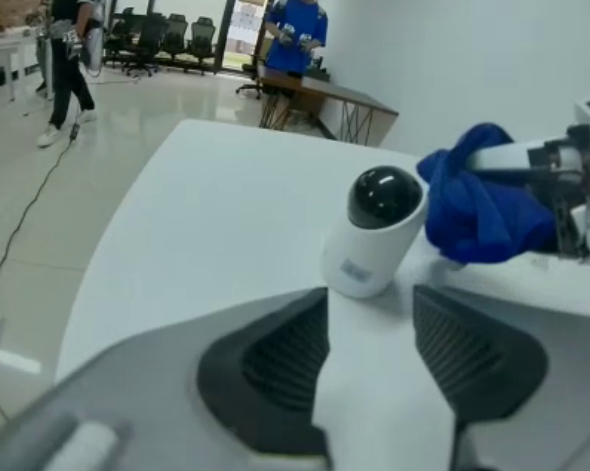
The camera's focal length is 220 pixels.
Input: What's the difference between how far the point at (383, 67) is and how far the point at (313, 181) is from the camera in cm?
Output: 103
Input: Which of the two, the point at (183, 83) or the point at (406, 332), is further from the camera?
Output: point at (183, 83)
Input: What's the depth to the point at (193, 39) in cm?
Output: 313
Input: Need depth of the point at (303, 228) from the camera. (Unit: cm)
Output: 26
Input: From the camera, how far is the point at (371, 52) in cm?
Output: 148
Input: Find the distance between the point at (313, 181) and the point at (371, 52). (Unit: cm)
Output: 201
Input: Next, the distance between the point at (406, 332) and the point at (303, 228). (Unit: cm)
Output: 15
